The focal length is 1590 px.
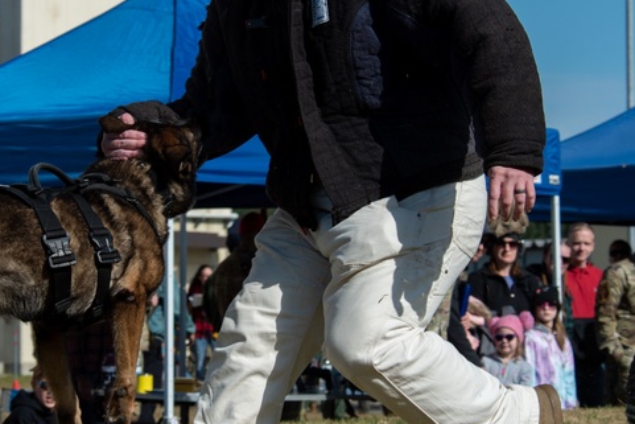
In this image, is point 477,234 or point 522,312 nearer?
point 477,234

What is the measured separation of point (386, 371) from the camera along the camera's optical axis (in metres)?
4.71

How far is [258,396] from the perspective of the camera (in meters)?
4.92

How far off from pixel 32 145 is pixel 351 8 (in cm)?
621

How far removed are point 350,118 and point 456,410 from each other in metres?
0.93

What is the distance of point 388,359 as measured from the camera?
4699mm

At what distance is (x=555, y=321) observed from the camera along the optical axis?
534 inches

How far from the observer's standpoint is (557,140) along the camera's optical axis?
1302 cm

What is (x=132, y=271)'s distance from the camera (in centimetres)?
593

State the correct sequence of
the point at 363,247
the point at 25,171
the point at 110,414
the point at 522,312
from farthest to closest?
the point at 522,312 > the point at 25,171 > the point at 110,414 > the point at 363,247

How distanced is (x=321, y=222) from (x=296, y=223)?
0.14 m

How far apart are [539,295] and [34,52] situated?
184 inches

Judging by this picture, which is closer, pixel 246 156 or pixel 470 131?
pixel 470 131

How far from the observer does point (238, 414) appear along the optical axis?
490 centimetres

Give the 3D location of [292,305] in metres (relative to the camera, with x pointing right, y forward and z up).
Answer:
(-0.08, 4.95, -0.29)

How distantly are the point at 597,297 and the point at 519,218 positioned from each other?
920cm

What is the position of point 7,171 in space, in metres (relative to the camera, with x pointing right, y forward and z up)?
(-2.09, 10.67, 0.28)

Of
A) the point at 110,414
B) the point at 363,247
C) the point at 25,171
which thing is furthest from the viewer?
the point at 25,171

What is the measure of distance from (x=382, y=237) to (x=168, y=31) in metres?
6.98

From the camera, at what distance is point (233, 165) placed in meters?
10.8

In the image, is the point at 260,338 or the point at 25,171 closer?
the point at 260,338

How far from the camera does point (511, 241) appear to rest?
43.8ft

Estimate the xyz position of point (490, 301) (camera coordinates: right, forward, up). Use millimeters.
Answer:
(1419, 13211, -738)
